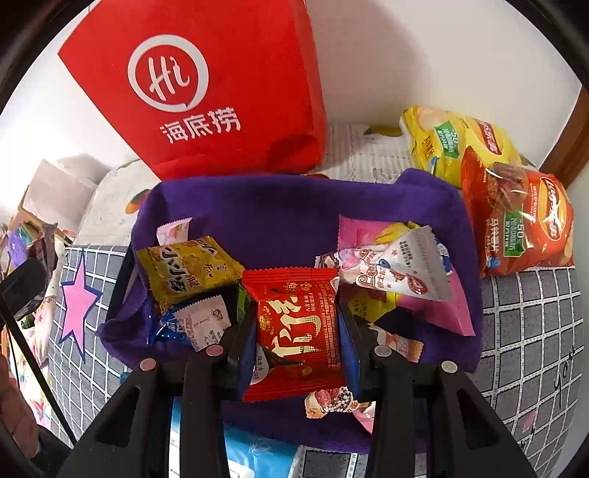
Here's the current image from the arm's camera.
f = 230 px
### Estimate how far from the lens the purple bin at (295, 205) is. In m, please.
0.204m

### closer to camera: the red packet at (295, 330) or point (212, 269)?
The red packet at (295, 330)

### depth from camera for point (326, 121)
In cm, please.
27.1cm

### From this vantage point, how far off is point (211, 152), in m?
0.210m

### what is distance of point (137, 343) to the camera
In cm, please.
17.6cm

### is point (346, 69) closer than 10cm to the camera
No

